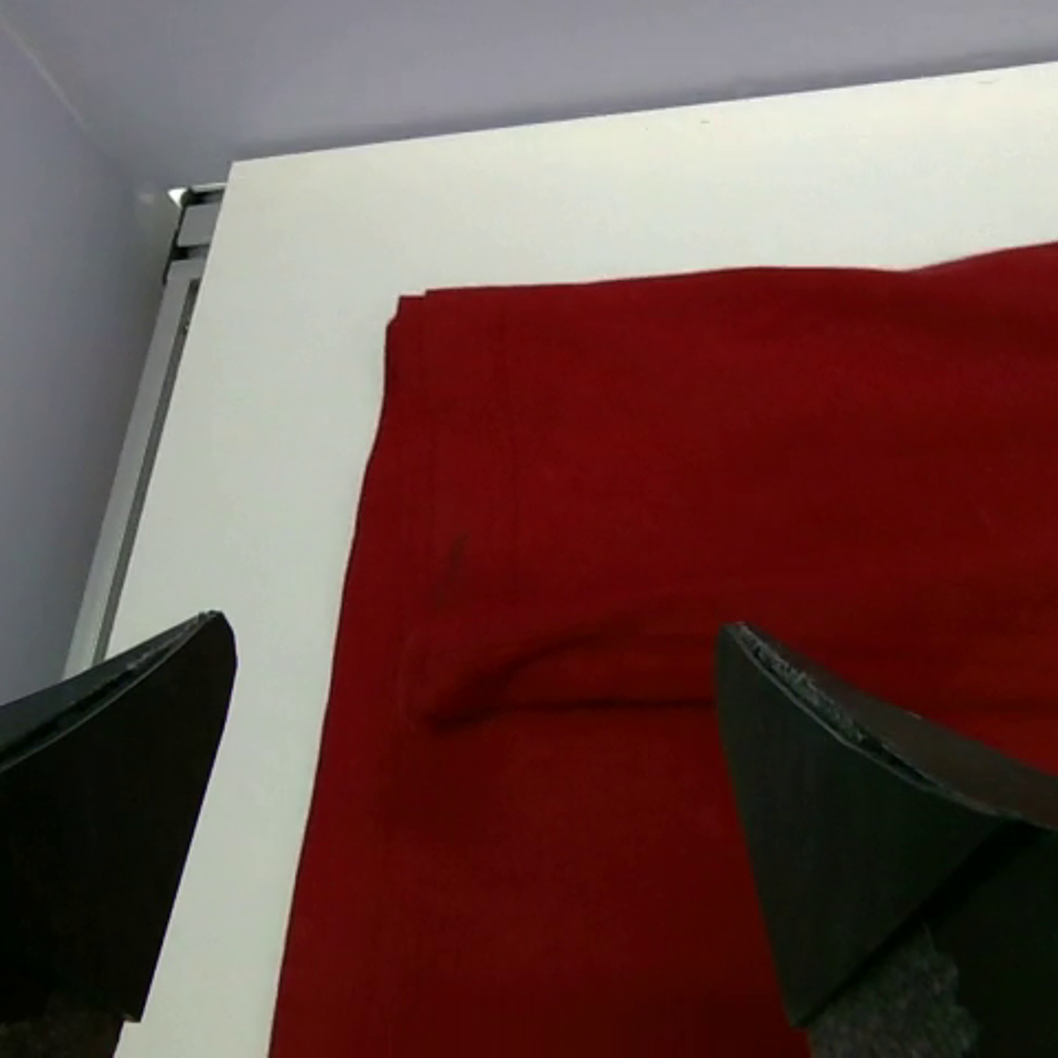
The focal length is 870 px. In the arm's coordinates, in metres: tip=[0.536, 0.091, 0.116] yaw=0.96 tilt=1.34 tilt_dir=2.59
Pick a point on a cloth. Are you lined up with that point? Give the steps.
Cloth: at (931, 474)
Spot straight below the gripper: (558, 746)
Error right in the image ~ 0.104 m
Error up in the image ~ 0.068 m
Image right, in the arm's axes = (cos(yaw), sin(yaw)) = (cos(0.96), sin(0.96)) = (0.574, 0.819)
Image up, in the arm's axes = (-sin(yaw), cos(yaw)) = (-0.819, 0.574)
Move = error right * image right + error up * image up = 0.104 * (0.574, 0.819) + 0.068 * (-0.819, 0.574) = (0.004, 0.124) m
Goal = tip + move = (0.536, 0.091) + (0.004, 0.124) = (0.540, 0.215) m
Distance to move = sqrt(0.004**2 + 0.124**2) = 0.124 m
Lined up (within 0.02 m)? 0.124 >= 0.02, so no
